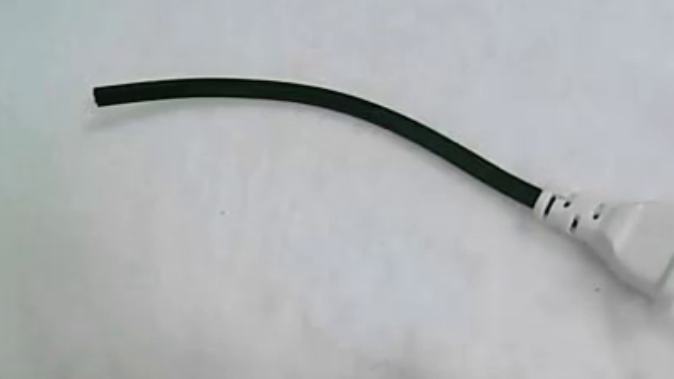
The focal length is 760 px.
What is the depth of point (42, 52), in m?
0.23
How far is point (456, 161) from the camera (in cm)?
19.3
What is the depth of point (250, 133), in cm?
21.1
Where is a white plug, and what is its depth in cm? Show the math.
Location: (651, 240)
Edge pixels: (643, 291), (665, 202)
Apparent size = √((665 − 643)² + (291 − 202)²) = 92 px
Real size ≈ 2.1 cm
Distance from the camera = focal length × real size / apparent size = 760 × 2.1 / 92 = 17.3 cm
